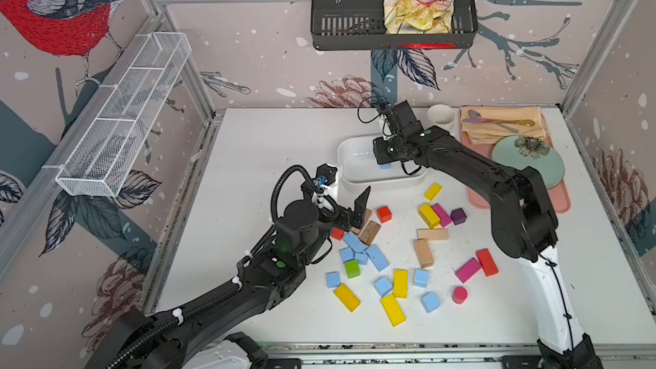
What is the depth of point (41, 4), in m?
0.66
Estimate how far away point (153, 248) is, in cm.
96.5
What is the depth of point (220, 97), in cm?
122.5
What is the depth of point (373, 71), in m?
1.16
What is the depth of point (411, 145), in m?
0.76
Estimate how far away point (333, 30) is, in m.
0.94
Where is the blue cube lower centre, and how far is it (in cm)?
(382, 285), 85.5 cm
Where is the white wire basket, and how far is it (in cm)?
(154, 60), 91.4 cm
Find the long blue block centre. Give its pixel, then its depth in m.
(378, 258), 0.905 m
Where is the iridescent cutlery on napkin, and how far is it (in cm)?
(475, 116), 119.3 cm
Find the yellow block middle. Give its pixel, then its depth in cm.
(401, 279), 86.9 cm
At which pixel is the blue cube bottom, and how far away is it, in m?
(431, 302), 0.832 m
